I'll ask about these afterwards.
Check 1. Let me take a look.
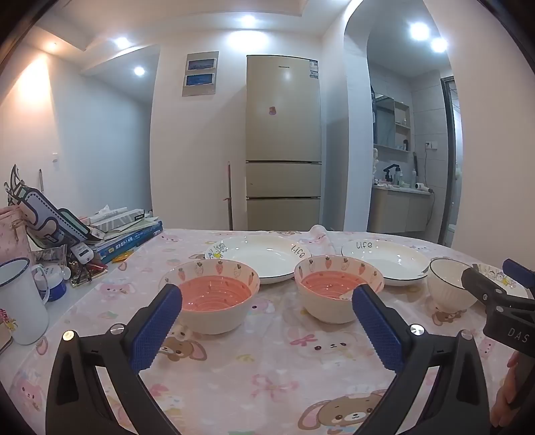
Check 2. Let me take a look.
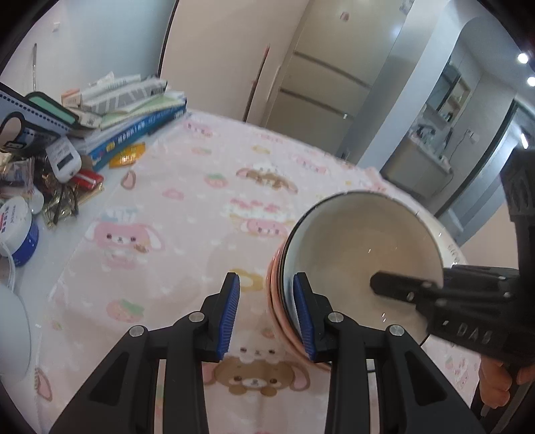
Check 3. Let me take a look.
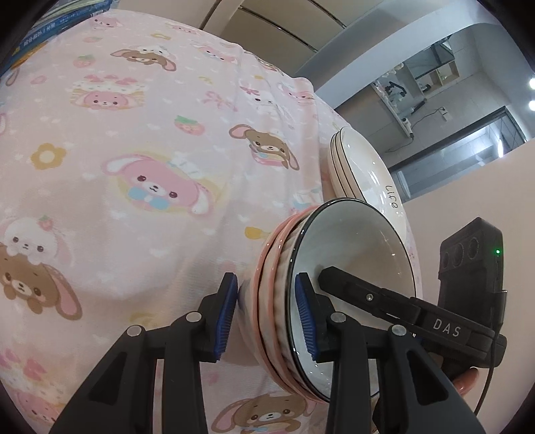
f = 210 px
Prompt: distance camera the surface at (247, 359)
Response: Approx. 13 centimetres.

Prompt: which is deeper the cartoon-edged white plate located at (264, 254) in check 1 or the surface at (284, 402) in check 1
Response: The cartoon-edged white plate located at (264, 254) in check 1.

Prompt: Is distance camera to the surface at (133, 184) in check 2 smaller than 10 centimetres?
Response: No.

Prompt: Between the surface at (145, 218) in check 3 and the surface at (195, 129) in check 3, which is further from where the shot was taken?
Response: The surface at (195, 129) in check 3.

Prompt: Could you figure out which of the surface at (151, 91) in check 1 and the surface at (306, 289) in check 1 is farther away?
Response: The surface at (151, 91) in check 1.

